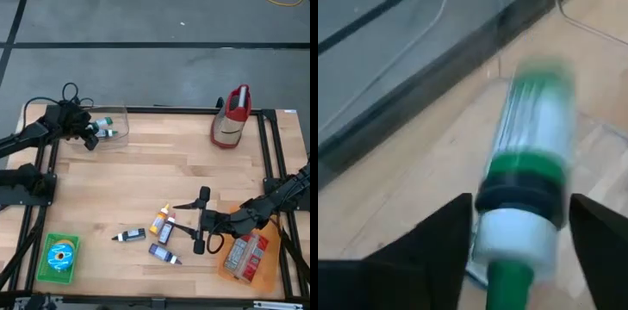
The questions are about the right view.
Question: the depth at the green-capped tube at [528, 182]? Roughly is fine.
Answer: The z-distance from the camera to the green-capped tube at [528, 182] is 9cm.

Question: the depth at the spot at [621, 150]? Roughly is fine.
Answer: The z-distance from the camera to the spot at [621, 150] is 21cm.

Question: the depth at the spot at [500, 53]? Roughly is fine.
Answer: The z-distance from the camera to the spot at [500, 53] is 26cm.

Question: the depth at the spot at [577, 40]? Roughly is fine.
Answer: The z-distance from the camera to the spot at [577, 40] is 26cm.

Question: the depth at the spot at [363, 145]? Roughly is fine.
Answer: The z-distance from the camera to the spot at [363, 145] is 23cm.

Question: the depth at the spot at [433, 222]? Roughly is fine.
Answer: The z-distance from the camera to the spot at [433, 222] is 8cm.

